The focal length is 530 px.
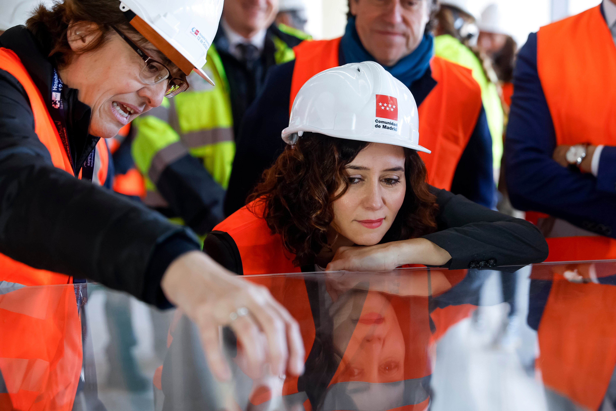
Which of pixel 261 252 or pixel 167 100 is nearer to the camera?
pixel 261 252

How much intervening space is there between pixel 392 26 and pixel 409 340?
173cm

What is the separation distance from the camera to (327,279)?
127 cm

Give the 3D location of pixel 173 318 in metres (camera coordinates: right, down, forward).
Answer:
(-0.25, 0.21, 1.00)

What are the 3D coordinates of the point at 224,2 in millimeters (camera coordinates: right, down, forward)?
(-506, -1232, 3199)

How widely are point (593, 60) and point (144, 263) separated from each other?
1901 millimetres

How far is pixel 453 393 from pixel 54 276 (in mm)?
1064

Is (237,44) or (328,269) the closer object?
(328,269)

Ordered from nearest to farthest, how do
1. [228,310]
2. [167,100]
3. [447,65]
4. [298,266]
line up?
[228,310] < [298,266] < [447,65] < [167,100]

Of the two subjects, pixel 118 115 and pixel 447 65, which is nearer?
pixel 118 115

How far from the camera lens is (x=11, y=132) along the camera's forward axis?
0.81 meters

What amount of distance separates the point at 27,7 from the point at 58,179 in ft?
6.43

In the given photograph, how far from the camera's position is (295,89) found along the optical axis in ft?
7.40

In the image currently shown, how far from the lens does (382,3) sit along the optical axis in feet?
7.45

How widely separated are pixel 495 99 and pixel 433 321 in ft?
8.73

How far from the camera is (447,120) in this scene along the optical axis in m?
2.29

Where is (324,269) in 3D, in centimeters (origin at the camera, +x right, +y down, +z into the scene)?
(5, 20, 168)

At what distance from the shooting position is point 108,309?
107 cm

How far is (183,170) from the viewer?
9.47 feet

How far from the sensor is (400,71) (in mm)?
2277

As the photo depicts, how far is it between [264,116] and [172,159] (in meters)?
0.82

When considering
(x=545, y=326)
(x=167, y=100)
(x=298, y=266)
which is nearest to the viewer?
(x=545, y=326)

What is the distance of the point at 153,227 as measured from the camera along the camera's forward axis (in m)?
0.61
